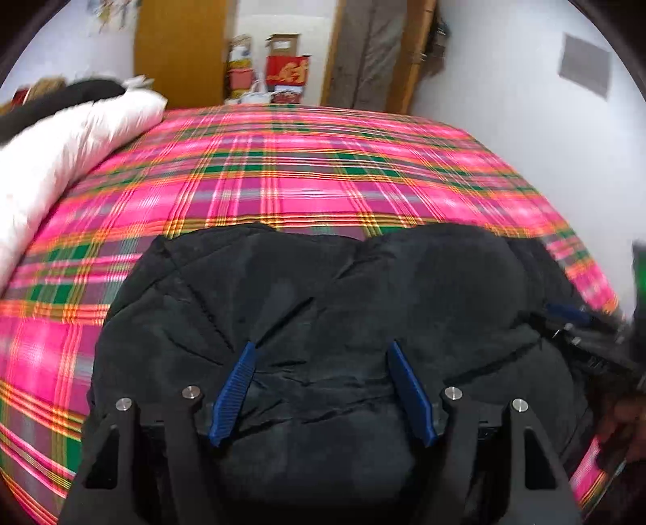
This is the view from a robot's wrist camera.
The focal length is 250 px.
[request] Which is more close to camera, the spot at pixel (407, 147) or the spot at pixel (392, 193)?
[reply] The spot at pixel (392, 193) is closer to the camera.
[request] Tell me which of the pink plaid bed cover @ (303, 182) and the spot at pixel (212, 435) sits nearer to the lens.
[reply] Closer: the spot at pixel (212, 435)
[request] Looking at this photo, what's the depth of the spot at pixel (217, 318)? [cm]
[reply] The spot at pixel (217, 318) sits about 11.9 centimetres away.
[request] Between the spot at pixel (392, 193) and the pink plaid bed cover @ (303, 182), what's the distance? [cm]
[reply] Somewhere around 15.6 centimetres.
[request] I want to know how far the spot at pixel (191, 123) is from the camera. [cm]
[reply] Maybe 61.3 centimetres.
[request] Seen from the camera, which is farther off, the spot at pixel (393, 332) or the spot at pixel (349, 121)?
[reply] The spot at pixel (349, 121) is further away.
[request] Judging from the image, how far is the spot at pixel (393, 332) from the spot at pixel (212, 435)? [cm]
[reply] It's about 9.5 centimetres.
